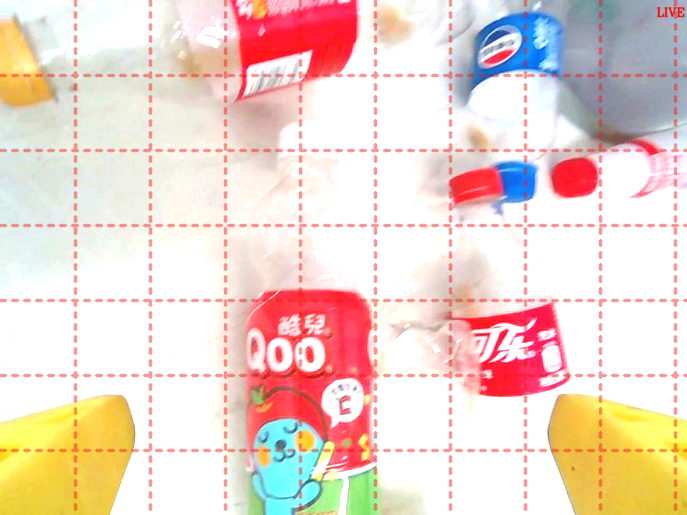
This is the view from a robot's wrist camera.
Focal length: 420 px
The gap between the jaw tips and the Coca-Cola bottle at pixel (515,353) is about 16cm.
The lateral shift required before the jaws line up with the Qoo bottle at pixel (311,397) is 1cm to the left.
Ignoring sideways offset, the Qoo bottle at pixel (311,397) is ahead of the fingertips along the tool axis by 6cm.
